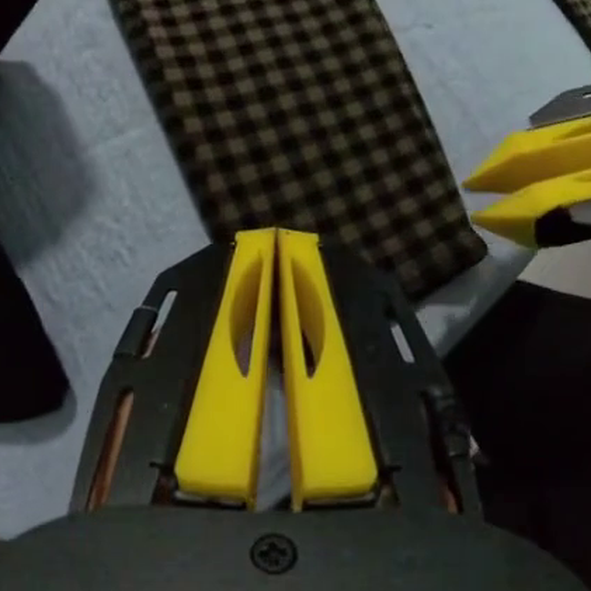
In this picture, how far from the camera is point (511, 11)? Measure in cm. 24.9 cm
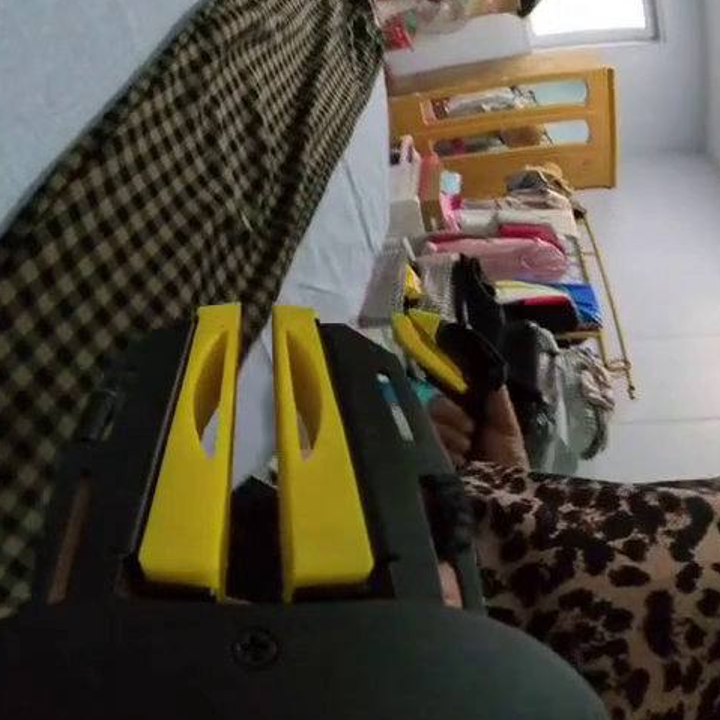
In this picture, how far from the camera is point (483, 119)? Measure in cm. 289.7 cm
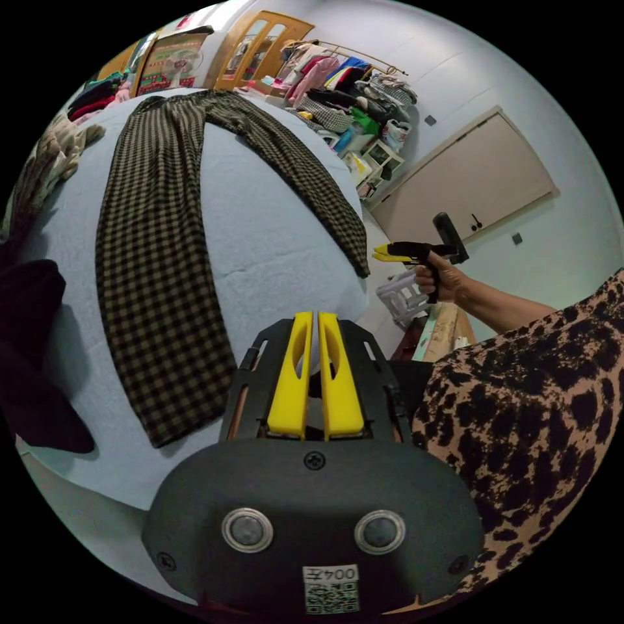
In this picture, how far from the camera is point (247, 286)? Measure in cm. 23.1 cm
